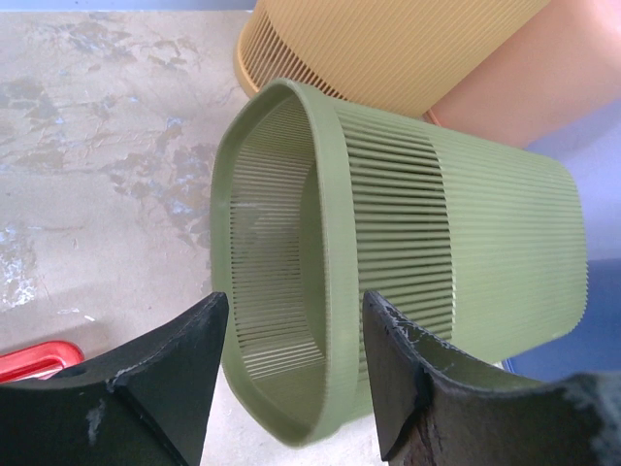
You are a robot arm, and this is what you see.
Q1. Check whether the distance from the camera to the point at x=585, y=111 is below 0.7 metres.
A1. Yes

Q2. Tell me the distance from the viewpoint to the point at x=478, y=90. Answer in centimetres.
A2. About 50.4 centimetres

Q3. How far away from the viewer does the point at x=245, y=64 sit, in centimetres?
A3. About 44.6 centimetres

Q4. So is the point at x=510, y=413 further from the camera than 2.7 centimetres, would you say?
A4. Yes

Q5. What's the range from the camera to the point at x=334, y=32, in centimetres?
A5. About 33.3 centimetres

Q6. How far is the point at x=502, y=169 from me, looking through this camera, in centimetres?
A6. About 29.7 centimetres

